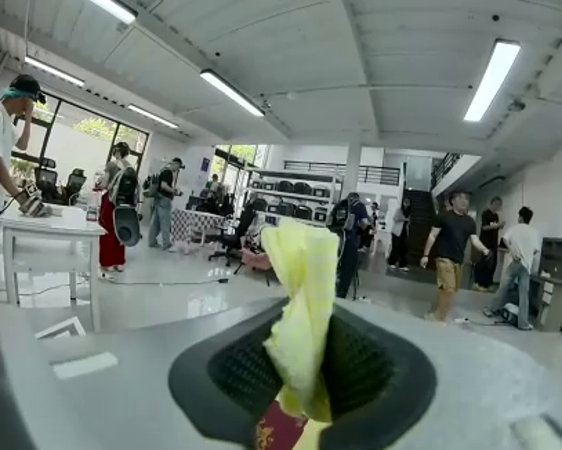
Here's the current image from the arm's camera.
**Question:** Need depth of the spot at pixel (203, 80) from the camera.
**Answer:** Looks like 2614 mm.

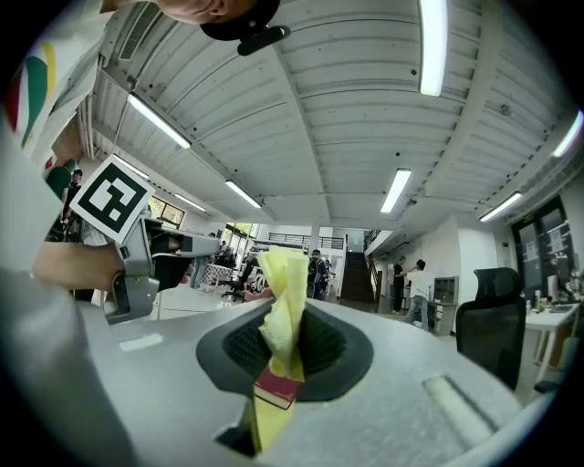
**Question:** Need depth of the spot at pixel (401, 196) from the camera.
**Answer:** Looks like 2332 mm.

